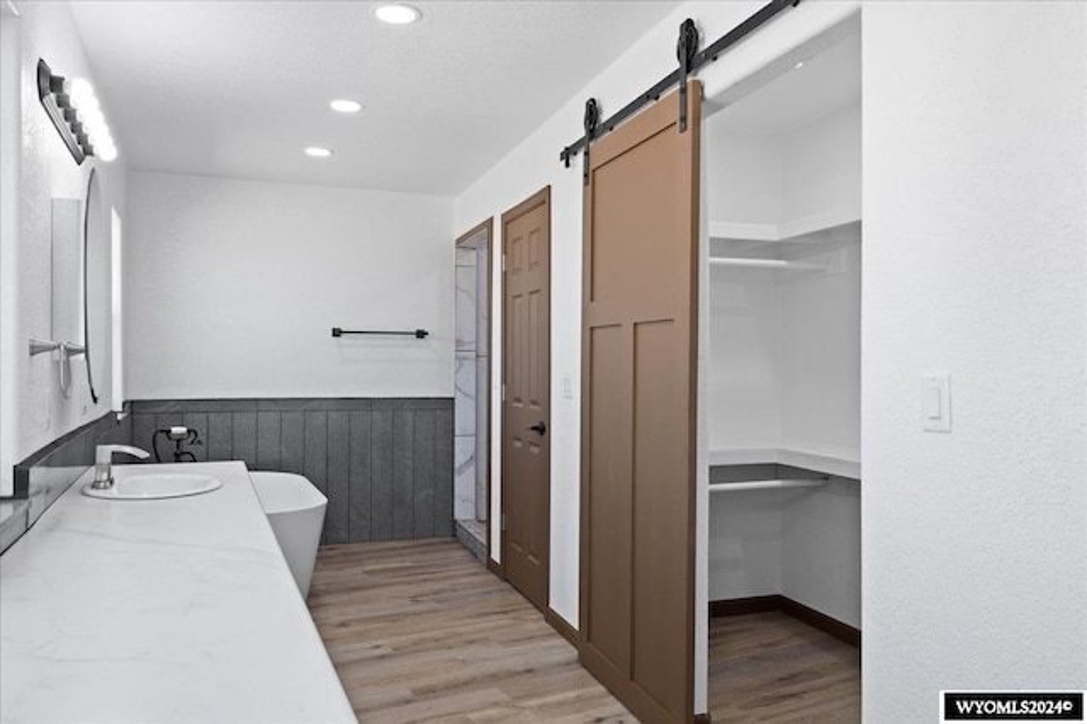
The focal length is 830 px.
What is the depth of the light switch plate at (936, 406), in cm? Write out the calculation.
Opposite edges: (935, 374), (937, 432)
Real size ≈ 11.7 cm
Apparent size = sqrt((937 - 935)^2 + (432 - 374)^2) = 58 px
Depth = focal length * real size / apparent size = 830 * 11.7 / 58 = 167.4 cm
